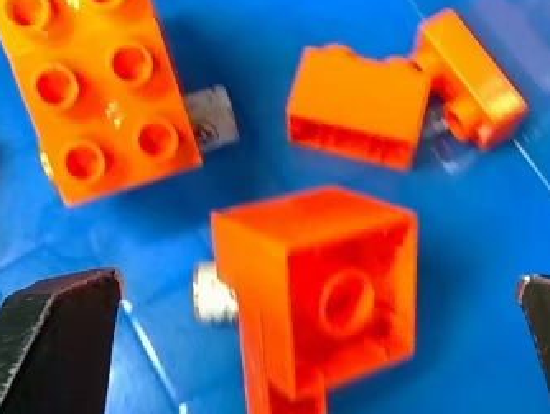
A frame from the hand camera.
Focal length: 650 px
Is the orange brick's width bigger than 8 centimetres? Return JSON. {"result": false}
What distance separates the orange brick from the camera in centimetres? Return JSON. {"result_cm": 11.9}
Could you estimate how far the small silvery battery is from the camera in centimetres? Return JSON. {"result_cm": 13.8}
